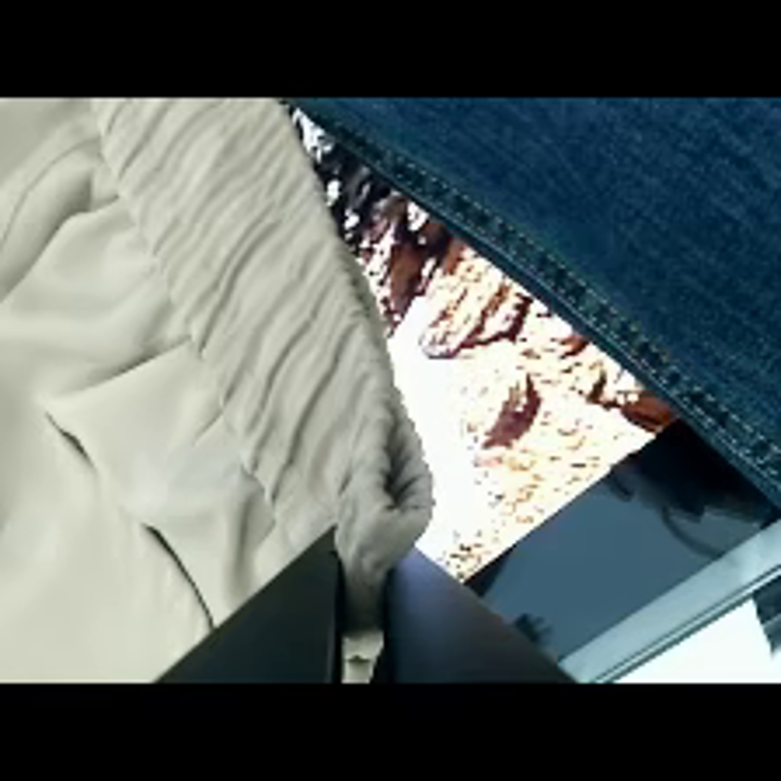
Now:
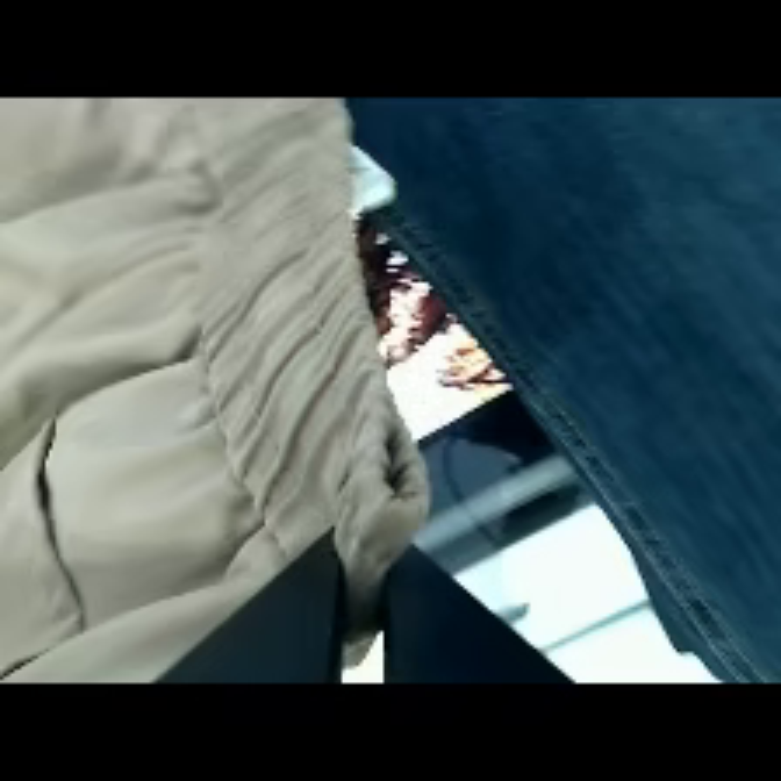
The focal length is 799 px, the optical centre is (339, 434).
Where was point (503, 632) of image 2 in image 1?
on the gripper
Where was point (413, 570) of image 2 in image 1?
on the gripper
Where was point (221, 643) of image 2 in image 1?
on the gripper
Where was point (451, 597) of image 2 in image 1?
on the gripper
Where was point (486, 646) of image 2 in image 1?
on the gripper
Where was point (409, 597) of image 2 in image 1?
on the gripper
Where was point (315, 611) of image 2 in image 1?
on the gripper
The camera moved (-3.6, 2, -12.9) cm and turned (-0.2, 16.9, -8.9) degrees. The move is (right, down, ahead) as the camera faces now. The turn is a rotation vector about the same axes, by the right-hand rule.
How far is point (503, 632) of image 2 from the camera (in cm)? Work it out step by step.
Same point in image 1: it moves with the camera, so can't triangulate
Depth ≈ 11.5 cm
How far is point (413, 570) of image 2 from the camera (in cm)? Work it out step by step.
Same point in image 1: it moves with the camera, so can't triangulate
Depth ≈ 13.9 cm
